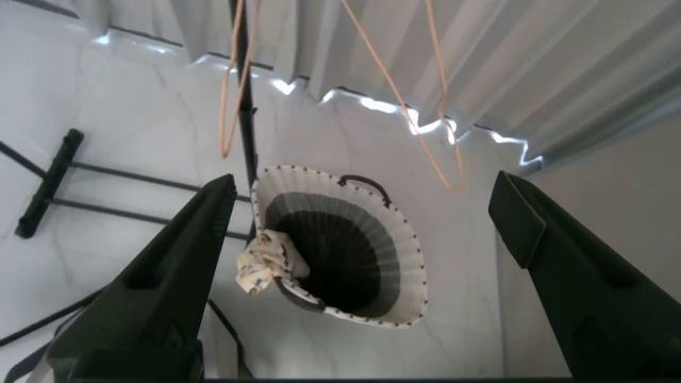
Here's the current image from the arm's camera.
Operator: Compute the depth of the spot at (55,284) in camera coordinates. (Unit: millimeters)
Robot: approx. 1105 millimeters
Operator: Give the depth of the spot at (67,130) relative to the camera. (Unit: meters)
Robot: approx. 1.288 meters
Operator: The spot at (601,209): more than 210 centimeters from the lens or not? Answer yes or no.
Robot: no
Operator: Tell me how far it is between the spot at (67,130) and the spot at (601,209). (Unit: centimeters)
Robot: approx. 188.4 centimeters
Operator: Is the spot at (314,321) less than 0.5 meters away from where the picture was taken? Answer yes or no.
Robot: no
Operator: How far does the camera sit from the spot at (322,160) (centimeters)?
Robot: approx. 144.1 centimeters
